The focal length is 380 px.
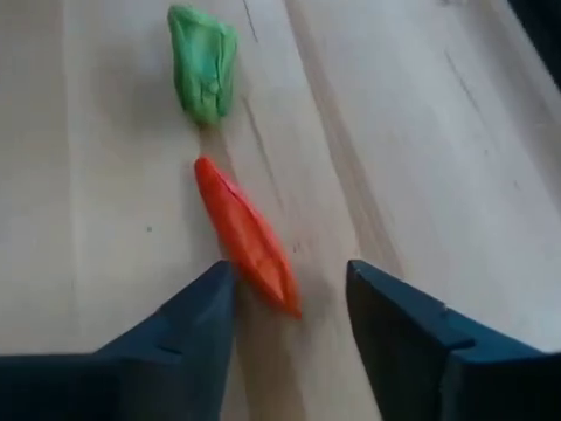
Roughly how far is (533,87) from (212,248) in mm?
141

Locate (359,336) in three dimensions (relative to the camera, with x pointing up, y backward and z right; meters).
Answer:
(-0.032, -0.096, 0.020)

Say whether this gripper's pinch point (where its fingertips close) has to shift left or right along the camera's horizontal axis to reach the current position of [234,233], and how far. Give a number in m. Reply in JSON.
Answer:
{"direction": "left", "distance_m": 0.018}

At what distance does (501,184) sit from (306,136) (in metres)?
0.071

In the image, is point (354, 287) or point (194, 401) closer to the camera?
point (194, 401)

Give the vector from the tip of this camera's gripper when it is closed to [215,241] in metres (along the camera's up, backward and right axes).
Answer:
(0.009, -0.011, -0.025)

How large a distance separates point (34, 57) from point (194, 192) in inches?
3.30

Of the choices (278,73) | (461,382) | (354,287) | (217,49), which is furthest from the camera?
(278,73)

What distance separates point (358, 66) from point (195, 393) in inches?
5.21

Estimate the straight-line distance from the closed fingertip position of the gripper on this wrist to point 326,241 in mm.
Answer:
20

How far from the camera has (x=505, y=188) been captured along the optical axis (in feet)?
0.449

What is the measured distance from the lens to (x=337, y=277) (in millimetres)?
120

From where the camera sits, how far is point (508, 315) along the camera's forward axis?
0.397 feet

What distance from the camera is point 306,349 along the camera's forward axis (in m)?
0.111

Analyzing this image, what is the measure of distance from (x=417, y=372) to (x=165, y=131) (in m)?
0.107

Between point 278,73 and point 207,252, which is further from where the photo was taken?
point 278,73

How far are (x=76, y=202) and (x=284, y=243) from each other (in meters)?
0.069

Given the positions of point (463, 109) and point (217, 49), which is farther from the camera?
point (463, 109)

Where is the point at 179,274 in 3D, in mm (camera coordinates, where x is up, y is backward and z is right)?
(-20, -115, -31)

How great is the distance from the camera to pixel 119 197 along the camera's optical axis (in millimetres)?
122

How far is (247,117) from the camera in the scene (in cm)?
13.8

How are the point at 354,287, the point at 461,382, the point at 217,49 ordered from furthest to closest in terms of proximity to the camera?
the point at 217,49 → the point at 354,287 → the point at 461,382

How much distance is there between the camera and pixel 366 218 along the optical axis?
0.128 m

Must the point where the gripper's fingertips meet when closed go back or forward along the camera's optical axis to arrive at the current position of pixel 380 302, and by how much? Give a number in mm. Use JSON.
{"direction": "back", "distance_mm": 26}

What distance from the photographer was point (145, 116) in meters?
0.134

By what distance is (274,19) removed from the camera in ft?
0.510

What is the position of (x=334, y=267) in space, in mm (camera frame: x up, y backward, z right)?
(-18, -121, 17)
